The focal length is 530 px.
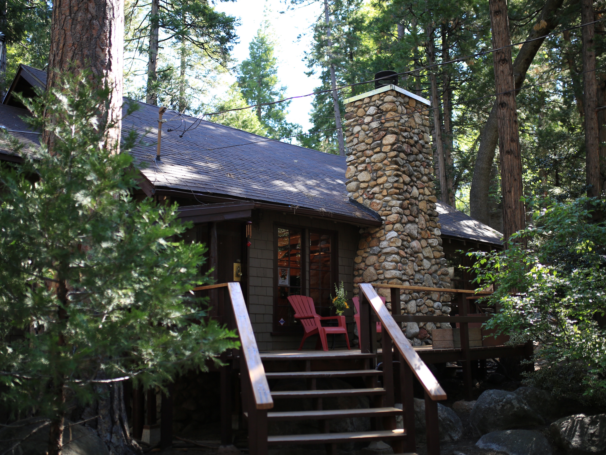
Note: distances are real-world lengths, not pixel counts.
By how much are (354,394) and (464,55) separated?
1575cm

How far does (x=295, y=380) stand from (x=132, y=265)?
3563mm

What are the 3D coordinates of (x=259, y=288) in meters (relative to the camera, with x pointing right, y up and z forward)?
(-0.63, -0.89, 7.78)

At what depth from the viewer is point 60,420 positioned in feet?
10.8

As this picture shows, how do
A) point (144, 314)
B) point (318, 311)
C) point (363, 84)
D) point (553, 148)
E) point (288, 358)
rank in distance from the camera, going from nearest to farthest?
point (144, 314)
point (288, 358)
point (318, 311)
point (553, 148)
point (363, 84)

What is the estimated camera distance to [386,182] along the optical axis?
923cm

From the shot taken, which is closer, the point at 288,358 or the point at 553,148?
the point at 288,358

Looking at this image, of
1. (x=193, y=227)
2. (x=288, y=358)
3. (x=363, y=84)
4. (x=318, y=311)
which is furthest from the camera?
(x=363, y=84)

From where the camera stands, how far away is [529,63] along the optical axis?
15.4 meters

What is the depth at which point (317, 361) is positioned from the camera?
230 inches

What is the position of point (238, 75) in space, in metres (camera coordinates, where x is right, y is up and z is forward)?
(-2.52, 5.89, 20.69)

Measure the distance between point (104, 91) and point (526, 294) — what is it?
516 centimetres

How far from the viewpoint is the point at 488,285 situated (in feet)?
22.3

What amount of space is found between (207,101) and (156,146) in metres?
14.6

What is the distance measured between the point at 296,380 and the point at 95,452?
2689 mm

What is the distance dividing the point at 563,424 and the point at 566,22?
1168cm

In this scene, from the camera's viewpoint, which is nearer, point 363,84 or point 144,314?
point 144,314

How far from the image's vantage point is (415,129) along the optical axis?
969 cm

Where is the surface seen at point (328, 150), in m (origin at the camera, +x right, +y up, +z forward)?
(1.29, 3.90, 26.95)

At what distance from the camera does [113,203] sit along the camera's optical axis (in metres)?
3.01

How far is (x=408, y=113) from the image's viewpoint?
9544 mm

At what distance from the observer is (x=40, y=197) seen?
116 inches

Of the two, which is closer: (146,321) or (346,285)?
(146,321)
